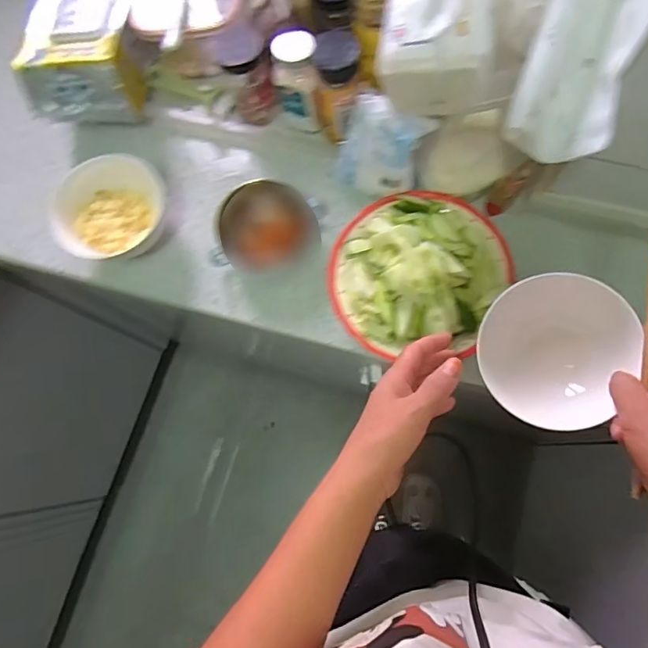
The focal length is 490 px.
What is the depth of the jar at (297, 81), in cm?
59.4
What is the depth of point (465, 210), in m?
0.512
